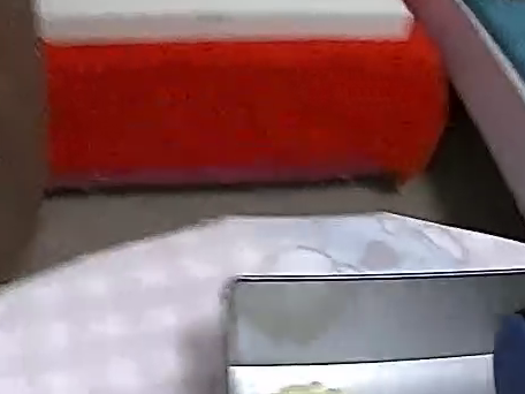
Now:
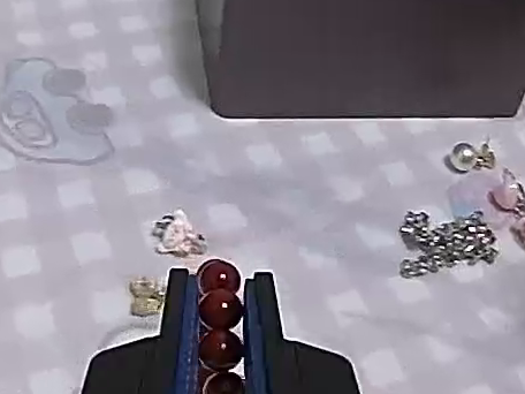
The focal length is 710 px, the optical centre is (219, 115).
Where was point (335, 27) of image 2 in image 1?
out of view
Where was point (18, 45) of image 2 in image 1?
out of view
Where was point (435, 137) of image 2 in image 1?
out of view
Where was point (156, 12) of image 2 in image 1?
out of view
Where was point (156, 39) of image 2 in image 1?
out of view
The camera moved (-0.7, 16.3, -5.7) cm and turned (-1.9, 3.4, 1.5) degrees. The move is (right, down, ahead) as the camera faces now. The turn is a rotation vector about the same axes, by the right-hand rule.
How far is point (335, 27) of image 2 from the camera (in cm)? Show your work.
Match in image 1: out of view, so can't triangulate
Estimated depth ≈ 26.1 cm
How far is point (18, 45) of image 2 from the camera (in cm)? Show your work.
Match in image 1: out of view, so can't triangulate
Estimated depth ≈ 30.7 cm
